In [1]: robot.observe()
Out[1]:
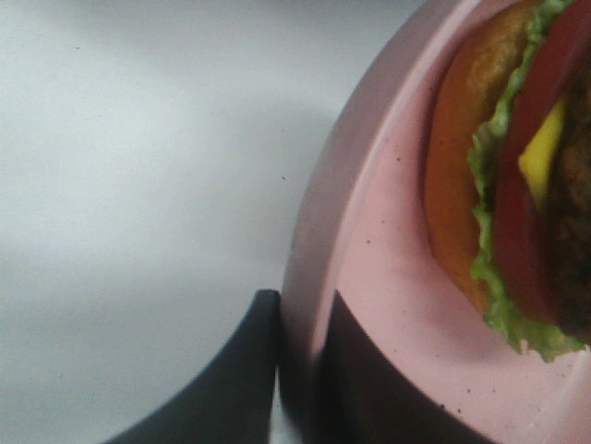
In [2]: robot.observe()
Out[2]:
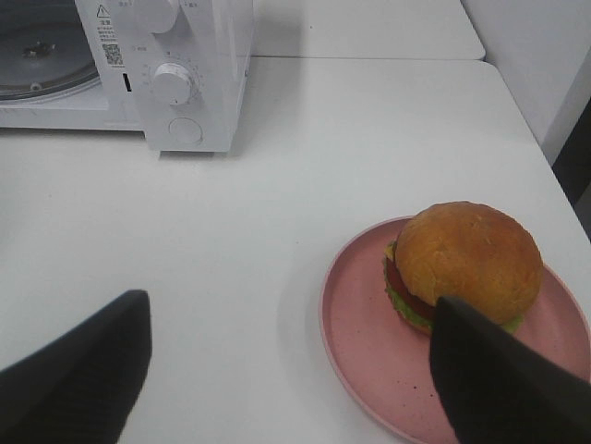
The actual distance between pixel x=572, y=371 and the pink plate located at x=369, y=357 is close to 14.4 cm.
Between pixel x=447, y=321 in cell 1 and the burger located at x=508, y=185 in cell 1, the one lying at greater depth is pixel x=447, y=321 in cell 1.
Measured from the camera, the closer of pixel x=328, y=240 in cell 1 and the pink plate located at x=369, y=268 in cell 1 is pixel x=328, y=240 in cell 1.
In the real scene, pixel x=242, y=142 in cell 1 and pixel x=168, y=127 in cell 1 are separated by 4.2 cm, point to point.
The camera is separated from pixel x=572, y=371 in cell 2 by 33.4 cm.
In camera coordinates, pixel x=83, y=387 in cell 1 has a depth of 21.8 cm.
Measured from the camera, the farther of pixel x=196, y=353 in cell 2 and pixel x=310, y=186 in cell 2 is pixel x=310, y=186 in cell 2.
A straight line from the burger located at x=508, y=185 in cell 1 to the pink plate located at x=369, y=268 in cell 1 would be 4.5 cm long.
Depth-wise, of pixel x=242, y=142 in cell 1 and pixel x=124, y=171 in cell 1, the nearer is pixel x=124, y=171 in cell 1.
